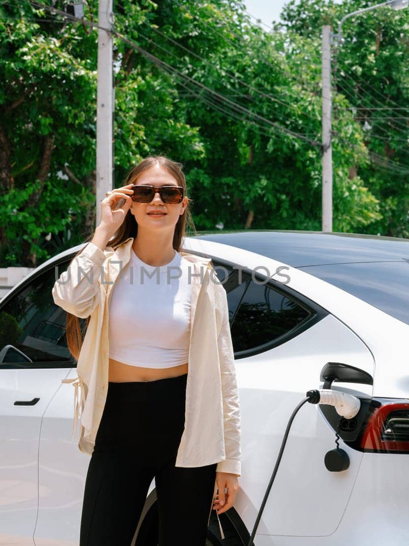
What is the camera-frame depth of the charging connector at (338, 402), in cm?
242.8
